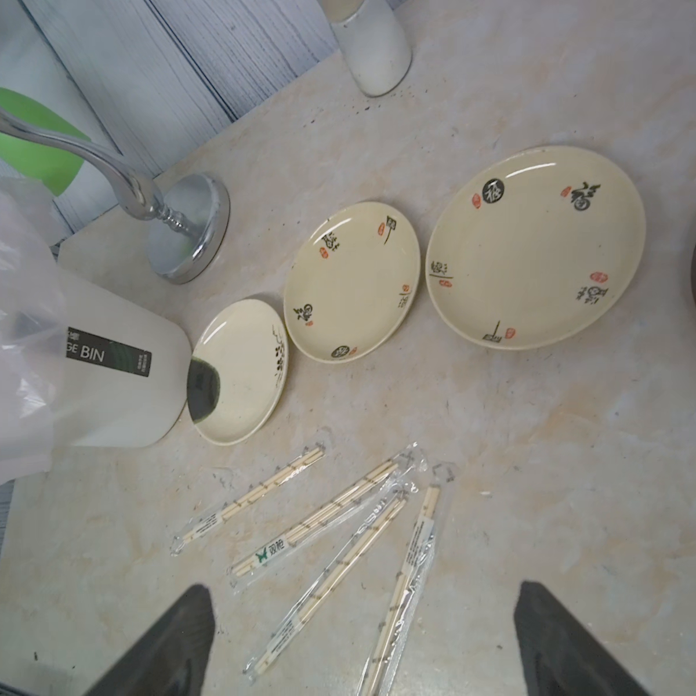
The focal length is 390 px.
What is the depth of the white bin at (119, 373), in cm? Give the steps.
Physical size ≈ 15.3 cm
Opposite edges: (125, 299), (127, 447)
Size in pixels = √((127 - 125)² + (447 - 299)²) = 148 px
Distance from the camera = focal length × physical size / size in pixels = 390 × 15.3 / 148 = 40.3 cm
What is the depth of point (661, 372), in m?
0.242
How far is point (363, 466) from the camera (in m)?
0.333
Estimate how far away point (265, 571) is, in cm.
35.9
